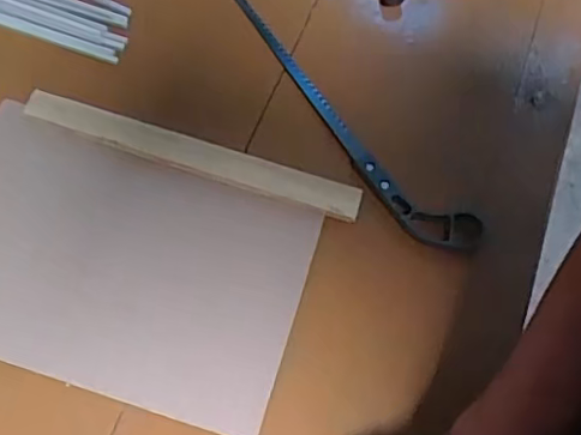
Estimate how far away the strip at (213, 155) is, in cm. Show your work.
Edge pixels: (26, 100), (360, 206)
True size ≈ 28.8 cm
Apparent size = sqrt((360 - 26)^2 + (206 - 100)^2) = 350 px
Focal length ≈ 690 px
Depth = focal length * true size / apparent size = 690 * 28.8 / 350 = 56.8 cm
